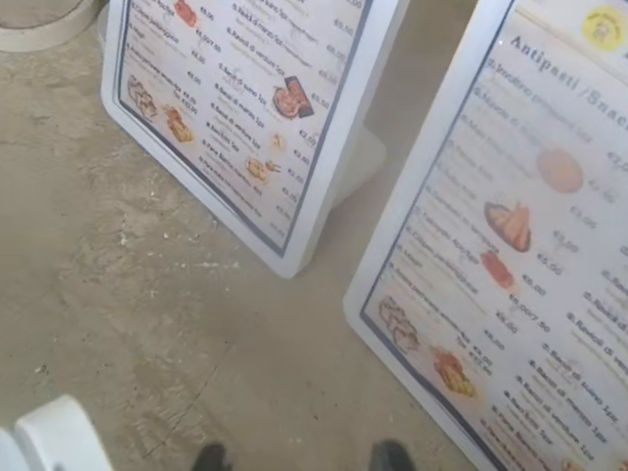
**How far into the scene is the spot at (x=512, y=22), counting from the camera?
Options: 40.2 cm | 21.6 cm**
21.6 cm

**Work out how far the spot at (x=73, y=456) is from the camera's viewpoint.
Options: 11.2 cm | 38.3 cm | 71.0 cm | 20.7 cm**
11.2 cm

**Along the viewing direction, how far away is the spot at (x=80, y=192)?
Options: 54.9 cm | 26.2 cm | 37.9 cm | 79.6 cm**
37.9 cm

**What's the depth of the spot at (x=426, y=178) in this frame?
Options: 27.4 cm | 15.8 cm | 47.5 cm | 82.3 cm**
27.4 cm

